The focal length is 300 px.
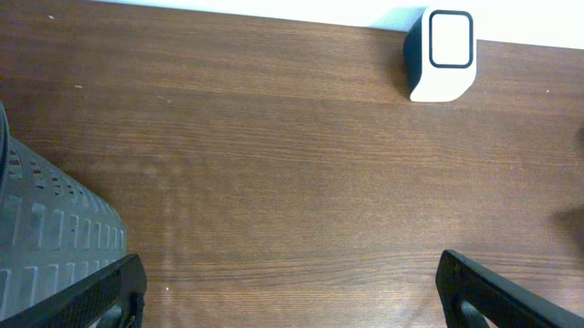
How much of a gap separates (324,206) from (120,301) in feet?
1.158

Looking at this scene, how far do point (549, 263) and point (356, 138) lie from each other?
1.138 feet

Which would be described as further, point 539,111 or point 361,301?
point 539,111

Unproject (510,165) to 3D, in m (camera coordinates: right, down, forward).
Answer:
(0.358, 0.001, 0.482)

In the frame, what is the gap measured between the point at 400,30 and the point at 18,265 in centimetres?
58.1

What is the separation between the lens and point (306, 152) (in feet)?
1.446

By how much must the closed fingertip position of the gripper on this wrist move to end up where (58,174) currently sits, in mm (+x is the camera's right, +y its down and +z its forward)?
(-173, -27, 124)

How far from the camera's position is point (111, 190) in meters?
0.389

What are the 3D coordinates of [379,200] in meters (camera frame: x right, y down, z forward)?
(0.127, 0.053, 0.435)

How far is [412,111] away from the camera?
485 millimetres

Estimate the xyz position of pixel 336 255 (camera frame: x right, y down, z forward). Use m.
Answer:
(0.060, 0.124, 0.405)

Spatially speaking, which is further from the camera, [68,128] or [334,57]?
[334,57]

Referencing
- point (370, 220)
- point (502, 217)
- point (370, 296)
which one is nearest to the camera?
point (370, 296)

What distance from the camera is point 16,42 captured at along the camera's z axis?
0.428m

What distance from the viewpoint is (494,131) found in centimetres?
49.6

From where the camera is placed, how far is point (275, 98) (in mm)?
458

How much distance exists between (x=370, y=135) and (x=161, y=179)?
1.028 feet

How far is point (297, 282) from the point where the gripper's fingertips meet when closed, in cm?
31.8

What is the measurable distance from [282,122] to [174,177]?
0.567 feet

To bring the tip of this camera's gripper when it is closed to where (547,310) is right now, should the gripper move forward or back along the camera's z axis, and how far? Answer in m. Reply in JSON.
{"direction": "back", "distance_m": 0.033}

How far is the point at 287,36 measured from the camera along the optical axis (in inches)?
19.38

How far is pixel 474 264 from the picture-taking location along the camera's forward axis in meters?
0.082

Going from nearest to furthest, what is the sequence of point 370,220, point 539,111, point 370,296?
point 370,296, point 370,220, point 539,111

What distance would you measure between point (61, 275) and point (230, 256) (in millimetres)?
206

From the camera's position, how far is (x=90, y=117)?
0.412 metres

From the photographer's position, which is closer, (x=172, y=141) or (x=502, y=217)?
(x=172, y=141)

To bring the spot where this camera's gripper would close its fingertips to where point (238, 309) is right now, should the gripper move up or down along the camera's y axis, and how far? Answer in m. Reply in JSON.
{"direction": "down", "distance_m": 0.148}
